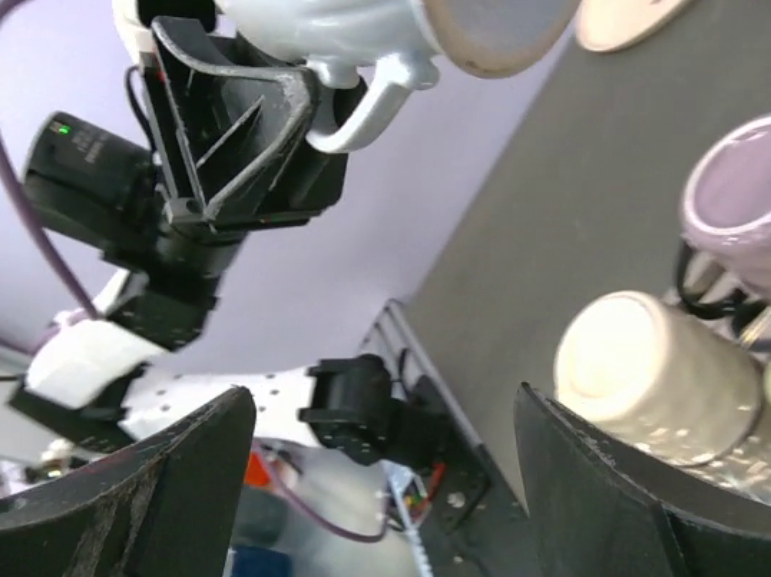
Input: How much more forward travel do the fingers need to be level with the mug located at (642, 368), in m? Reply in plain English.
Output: Ignoring sideways offset, the mug located at (642, 368) is ahead of the fingertips along the gripper's pointing direction by 0.095 m.
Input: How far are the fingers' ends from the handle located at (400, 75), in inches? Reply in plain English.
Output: The gap from the gripper tips to the handle located at (400, 75) is around 3.9 in.
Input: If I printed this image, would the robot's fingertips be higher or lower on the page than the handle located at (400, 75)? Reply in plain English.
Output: The robot's fingertips are lower in the image.
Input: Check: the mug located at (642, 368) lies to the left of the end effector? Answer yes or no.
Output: no
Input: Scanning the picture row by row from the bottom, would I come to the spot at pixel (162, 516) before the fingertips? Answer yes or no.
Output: Yes.
